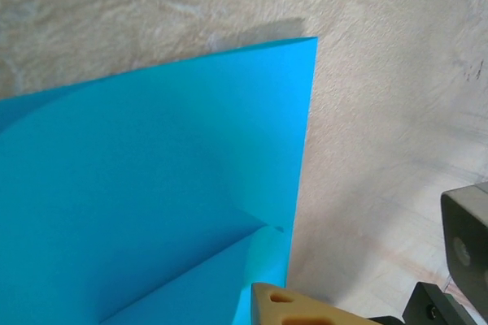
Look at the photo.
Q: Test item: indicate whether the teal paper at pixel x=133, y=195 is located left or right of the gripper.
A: left
